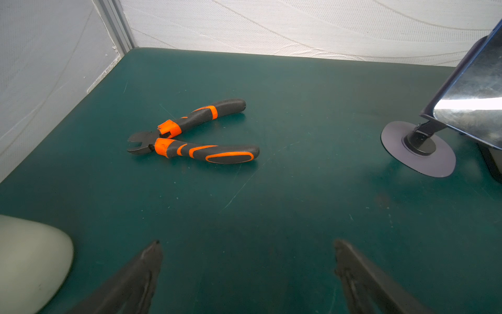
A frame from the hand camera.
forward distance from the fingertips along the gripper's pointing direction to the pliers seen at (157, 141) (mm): 125
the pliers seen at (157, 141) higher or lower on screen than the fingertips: higher
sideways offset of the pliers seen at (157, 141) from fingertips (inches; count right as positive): -4.0
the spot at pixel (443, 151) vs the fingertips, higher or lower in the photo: higher
